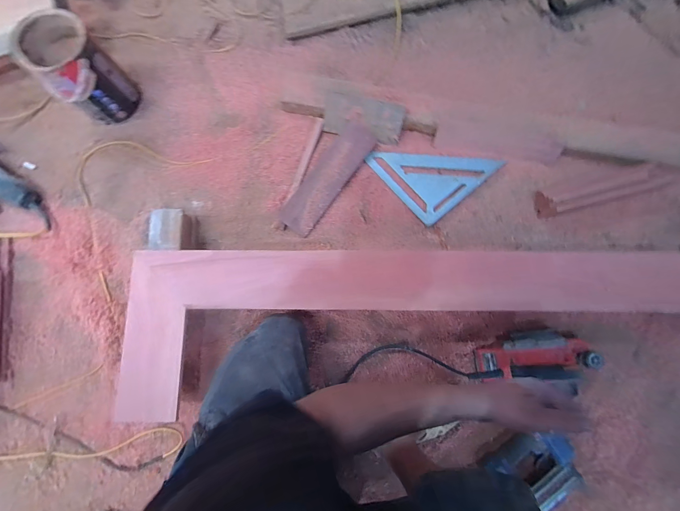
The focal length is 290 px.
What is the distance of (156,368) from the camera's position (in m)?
0.635

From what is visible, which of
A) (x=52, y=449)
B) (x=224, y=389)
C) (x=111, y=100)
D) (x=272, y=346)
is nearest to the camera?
(x=224, y=389)

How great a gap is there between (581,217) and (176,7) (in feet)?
4.563

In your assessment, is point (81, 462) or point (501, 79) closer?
point (81, 462)

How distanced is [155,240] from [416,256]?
62.7 cm

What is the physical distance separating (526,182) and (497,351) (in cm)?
47.5

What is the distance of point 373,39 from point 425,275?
0.794 m

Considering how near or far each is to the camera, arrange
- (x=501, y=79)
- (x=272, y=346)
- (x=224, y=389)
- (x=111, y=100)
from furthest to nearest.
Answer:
(x=501, y=79), (x=111, y=100), (x=272, y=346), (x=224, y=389)

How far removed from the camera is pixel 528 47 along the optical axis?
91.3cm

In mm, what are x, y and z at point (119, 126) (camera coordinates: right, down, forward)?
(-656, -382, 859)

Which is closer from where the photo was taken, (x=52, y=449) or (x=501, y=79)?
(x=52, y=449)

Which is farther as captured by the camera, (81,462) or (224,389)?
(81,462)

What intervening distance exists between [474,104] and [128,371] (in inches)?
45.02

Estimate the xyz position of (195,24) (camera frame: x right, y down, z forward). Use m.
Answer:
(-0.469, -0.745, 0.934)

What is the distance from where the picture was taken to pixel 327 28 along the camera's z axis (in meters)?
0.899

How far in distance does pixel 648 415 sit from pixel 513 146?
2.461 ft

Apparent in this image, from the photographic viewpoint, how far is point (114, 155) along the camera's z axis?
2.766ft

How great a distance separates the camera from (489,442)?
26.62 inches

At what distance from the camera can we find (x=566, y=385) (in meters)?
0.608

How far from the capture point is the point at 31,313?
2.455ft

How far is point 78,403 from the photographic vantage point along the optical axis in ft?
2.321

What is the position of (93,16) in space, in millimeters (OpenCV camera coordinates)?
(-788, -763, 923)

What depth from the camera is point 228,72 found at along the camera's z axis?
2.926 ft
